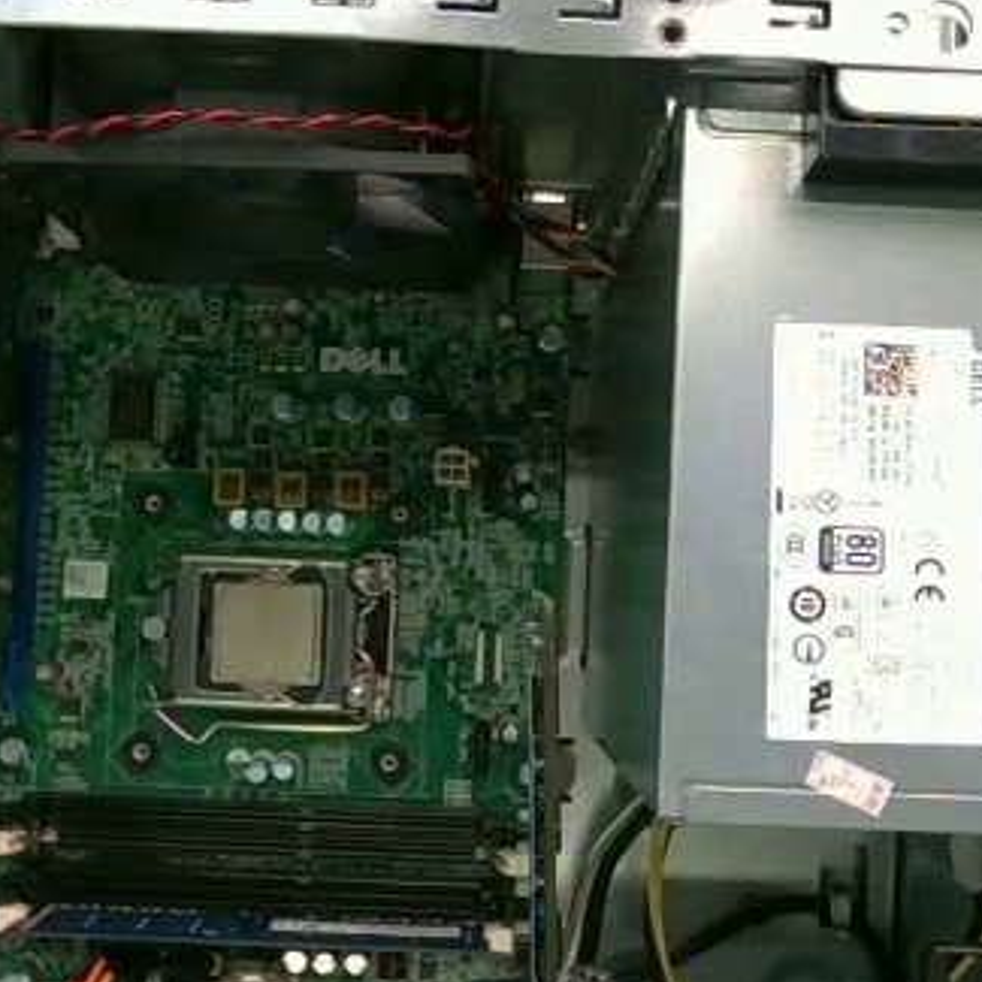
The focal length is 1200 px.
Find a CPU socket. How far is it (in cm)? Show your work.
Location: (285, 636)
Edge pixels: (173, 634), (390, 639)
Span in the image = √((390 - 173)² + (639 - 634)²) = 217 px
True span ≈ 6.5 cm
Depth = focal length · true span / span in the image = 1200 · 6.5 / 217 = 35.9 cm
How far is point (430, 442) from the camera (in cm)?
36.5
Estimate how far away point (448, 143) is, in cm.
23.0
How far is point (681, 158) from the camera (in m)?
0.228
